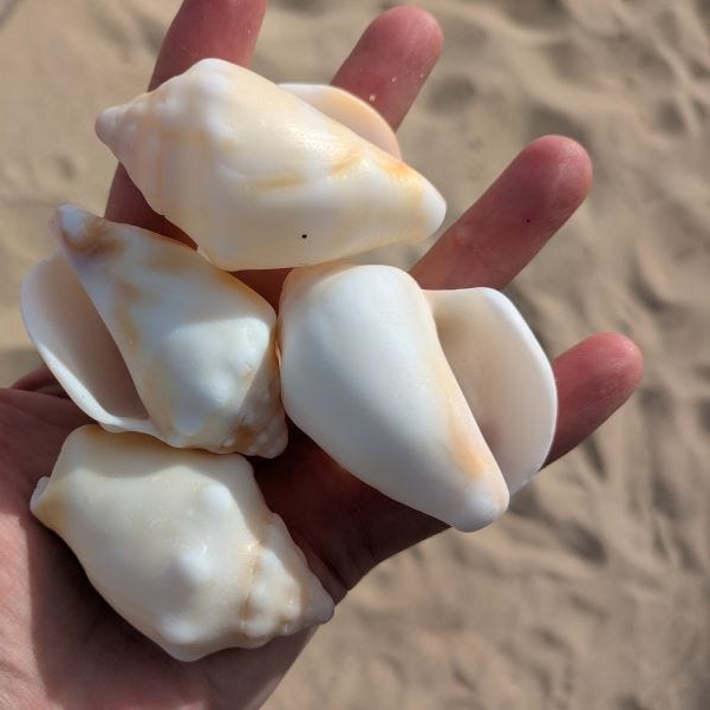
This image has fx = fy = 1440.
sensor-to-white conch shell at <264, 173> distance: 26.1 centimetres.
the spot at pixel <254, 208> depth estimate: 26.2 centimetres.
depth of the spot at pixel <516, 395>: 27.3 centimetres.
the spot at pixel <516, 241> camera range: 31.4 centimetres.
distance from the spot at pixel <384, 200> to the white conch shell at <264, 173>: 2.5 centimetres.
